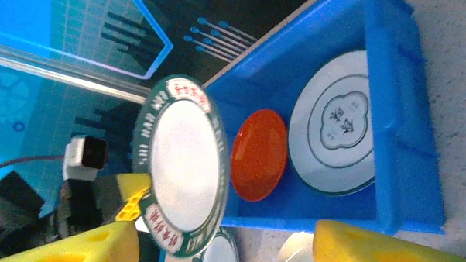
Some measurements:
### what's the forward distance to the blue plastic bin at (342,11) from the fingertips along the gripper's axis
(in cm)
It's 27.8 cm.

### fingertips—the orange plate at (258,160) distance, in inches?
Around 16.4 in, I'd say.

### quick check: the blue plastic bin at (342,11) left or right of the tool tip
Right, as far as I can tell.

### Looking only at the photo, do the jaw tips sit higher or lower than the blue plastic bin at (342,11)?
In the photo, the jaw tips appear lower than the blue plastic bin at (342,11).

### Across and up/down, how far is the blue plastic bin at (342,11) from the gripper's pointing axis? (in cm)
You'd move 12.9 cm to the right and 3.7 cm up.

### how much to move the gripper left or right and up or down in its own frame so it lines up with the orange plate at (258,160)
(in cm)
The in-plane displacement from the gripper axis to the orange plate at (258,160) amounts to 6.0 cm to the right and 20.7 cm down.

